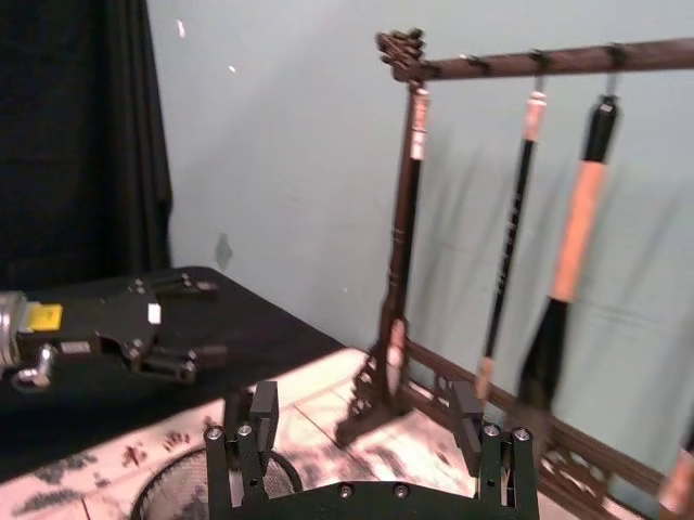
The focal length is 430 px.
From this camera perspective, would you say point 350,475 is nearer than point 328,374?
Yes

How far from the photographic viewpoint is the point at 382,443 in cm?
40.3

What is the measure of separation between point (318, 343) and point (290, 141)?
289mm

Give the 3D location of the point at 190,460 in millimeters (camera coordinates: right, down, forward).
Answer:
(-93, 122, 257)

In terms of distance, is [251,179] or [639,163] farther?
[251,179]

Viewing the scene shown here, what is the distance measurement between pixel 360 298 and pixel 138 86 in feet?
2.202

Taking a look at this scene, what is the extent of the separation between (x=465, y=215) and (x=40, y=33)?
2.725 feet

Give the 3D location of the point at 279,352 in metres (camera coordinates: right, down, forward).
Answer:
(-0.084, 0.120, 0.552)

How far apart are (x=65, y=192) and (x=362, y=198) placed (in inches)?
25.74

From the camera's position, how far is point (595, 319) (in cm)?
35.8

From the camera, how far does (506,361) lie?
1.381 ft

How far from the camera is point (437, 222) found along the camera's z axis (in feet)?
1.494

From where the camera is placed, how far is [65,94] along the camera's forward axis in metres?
0.809

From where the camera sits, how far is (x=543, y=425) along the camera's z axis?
0.267m

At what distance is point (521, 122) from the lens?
37.5 cm

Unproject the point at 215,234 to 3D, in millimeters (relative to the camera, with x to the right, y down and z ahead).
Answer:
(-246, -49, 814)

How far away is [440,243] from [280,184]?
289 mm

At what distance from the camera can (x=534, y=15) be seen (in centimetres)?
35.7

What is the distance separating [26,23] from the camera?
74.4cm

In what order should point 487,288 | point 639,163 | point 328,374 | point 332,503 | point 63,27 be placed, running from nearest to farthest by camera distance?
point 332,503, point 639,163, point 487,288, point 328,374, point 63,27

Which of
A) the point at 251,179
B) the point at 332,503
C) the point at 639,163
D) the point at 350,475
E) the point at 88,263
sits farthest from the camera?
the point at 88,263

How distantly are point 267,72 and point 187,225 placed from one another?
0.405m

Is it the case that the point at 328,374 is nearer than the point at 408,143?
No
